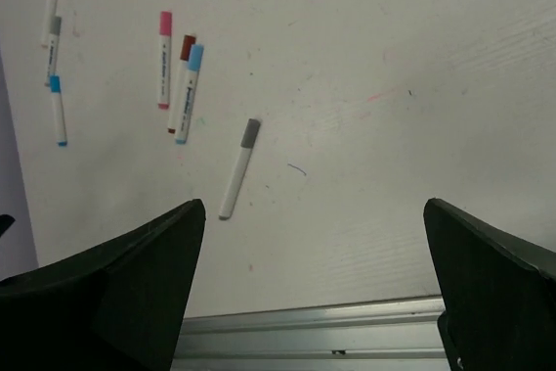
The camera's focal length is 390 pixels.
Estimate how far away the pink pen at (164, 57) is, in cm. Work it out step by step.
True span ≈ 12.2 cm
Edge pixels: (164, 109), (165, 11)
Span in pixels = √((165 − 164)² + (109 − 11)²) = 98 px
Depth = focal length × true span / span in pixels = 390 × 12.2 / 98 = 48.6 cm
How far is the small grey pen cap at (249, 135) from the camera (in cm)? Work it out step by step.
True span ≈ 3.2 cm
Edge pixels: (246, 147), (255, 119)
Span in pixels = √((255 − 246)² + (147 − 119)²) = 29 px
Depth = focal length × true span / span in pixels = 390 × 3.2 / 29 = 43.0 cm
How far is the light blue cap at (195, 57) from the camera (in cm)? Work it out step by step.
True span ≈ 3.1 cm
Edge pixels: (192, 70), (198, 45)
Span in pixels = √((198 − 192)² + (70 − 45)²) = 26 px
Depth = focal length × true span / span in pixels = 390 × 3.1 / 26 = 46.5 cm
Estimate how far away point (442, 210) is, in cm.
13.2
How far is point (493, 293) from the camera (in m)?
0.093
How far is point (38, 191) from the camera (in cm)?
71.4
